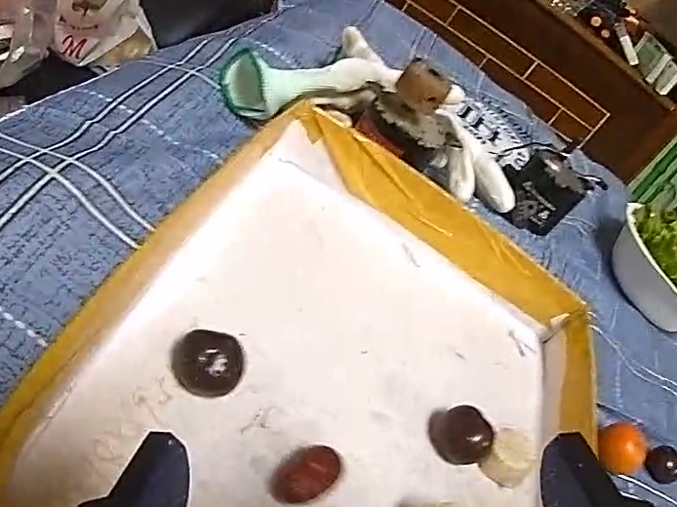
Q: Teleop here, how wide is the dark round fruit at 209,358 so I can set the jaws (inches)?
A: About 1.1 in.
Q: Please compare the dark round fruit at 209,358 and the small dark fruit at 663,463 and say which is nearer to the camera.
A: The nearer one is the dark round fruit.
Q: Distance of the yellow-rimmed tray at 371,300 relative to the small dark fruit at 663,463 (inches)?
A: Straight line: 9.2 in.
